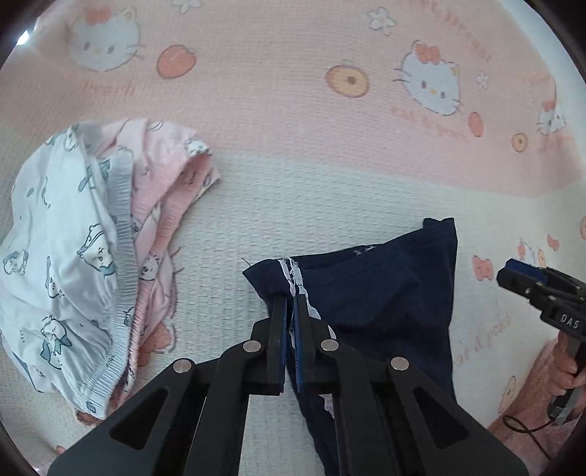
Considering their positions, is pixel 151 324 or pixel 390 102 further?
pixel 390 102

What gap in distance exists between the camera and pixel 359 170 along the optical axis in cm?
23.5

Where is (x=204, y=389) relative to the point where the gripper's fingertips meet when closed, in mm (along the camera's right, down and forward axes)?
(-30, 18, -66)

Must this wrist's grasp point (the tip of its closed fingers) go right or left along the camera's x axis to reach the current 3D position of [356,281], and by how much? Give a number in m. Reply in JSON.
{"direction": "right", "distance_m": 0.054}

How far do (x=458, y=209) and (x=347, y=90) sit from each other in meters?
0.232

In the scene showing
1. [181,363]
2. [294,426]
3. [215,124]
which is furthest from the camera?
[215,124]

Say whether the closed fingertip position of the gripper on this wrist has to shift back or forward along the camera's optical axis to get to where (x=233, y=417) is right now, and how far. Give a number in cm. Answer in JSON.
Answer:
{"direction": "back", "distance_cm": 8.3}

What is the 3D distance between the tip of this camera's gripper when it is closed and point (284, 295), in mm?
5

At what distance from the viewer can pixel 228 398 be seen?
0.054m

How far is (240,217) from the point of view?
7.94 inches

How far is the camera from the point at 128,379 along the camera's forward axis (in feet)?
0.382

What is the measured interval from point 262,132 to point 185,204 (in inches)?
4.70

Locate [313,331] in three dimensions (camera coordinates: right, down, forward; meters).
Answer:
(0.010, 0.038, 0.091)

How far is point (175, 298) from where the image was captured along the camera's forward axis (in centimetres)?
16.7

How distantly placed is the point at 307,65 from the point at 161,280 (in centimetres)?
32.0

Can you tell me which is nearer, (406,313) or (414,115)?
(406,313)

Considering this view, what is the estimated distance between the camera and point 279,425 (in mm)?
142

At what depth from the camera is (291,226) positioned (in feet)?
0.672

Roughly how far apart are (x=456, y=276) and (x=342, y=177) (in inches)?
7.23

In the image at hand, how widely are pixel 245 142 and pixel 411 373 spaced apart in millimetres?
241

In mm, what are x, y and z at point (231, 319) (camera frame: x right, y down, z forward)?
(-47, 62, 171)

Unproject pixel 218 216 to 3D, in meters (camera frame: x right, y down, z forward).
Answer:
(-0.066, -0.024, 0.198)

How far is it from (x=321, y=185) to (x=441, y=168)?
206 mm

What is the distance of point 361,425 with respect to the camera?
0.044 metres

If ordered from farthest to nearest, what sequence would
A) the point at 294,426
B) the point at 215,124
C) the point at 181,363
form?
1. the point at 215,124
2. the point at 294,426
3. the point at 181,363

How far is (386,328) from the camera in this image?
0.169 m

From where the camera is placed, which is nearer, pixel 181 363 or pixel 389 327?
pixel 181 363
